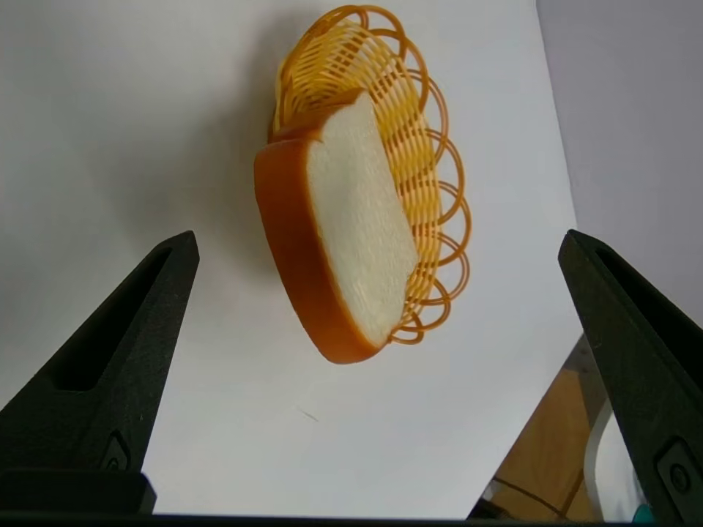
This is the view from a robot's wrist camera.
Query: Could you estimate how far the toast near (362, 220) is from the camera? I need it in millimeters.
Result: 192 mm
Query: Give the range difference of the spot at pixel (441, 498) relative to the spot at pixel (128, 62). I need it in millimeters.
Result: 183 mm
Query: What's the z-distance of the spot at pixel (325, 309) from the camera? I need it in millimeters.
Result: 167 mm
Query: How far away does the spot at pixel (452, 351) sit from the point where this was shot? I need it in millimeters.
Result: 393 mm
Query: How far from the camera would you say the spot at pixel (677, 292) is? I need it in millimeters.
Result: 529 mm
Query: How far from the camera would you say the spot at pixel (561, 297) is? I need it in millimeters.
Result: 538 mm
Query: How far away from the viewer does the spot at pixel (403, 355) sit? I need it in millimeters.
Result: 348 mm
